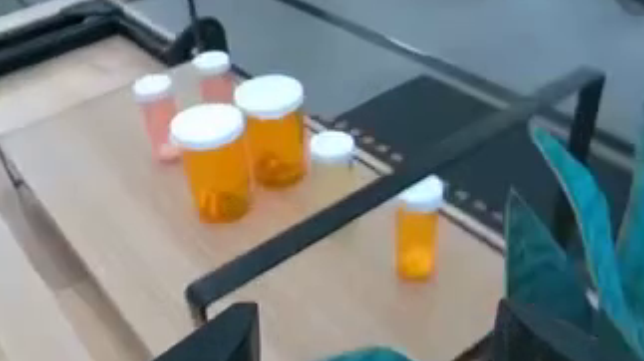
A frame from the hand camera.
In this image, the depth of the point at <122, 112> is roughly 55.1 cm.
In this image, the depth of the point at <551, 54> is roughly 250.2 cm.
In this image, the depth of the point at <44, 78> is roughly 71.6 cm.
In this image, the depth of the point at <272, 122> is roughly 41.9 cm.
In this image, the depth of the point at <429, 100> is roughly 230.4 cm.
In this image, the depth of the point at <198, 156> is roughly 39.2 cm.
